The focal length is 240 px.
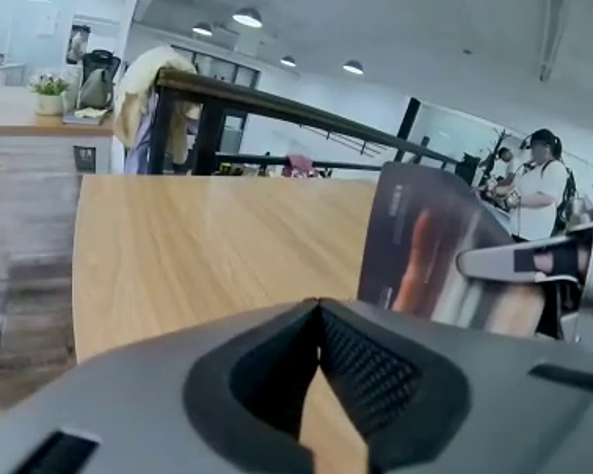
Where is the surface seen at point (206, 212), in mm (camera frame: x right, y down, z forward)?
(-193, -47, 491)

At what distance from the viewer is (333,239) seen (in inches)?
21.79

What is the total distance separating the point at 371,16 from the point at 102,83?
518.2cm

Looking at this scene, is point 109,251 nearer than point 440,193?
No

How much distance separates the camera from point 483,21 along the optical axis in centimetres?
211.9

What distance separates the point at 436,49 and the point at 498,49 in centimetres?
129.3

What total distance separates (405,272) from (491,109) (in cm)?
582.8

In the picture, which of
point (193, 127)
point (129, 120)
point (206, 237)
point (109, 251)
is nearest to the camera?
point (109, 251)

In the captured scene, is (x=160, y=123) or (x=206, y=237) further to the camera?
(x=160, y=123)

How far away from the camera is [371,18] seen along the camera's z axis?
338.6 cm

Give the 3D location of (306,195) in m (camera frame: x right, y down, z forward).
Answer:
(0.032, -0.131, 0.742)

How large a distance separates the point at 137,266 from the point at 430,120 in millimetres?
6806

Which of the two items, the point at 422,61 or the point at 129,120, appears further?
the point at 422,61

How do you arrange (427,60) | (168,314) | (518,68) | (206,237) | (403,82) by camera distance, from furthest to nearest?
1. (403,82)
2. (427,60)
3. (518,68)
4. (206,237)
5. (168,314)

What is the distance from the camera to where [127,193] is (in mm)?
446

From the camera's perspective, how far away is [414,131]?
17.773 feet

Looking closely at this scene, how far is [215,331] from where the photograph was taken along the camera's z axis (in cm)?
8.7

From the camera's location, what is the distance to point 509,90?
306.3cm

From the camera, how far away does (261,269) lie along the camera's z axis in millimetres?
401

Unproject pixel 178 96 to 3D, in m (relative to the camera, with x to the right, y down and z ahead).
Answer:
(-0.341, -0.374, 0.545)

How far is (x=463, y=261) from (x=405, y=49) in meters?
5.950

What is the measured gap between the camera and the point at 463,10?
2106 millimetres

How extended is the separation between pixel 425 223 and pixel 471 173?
3148mm
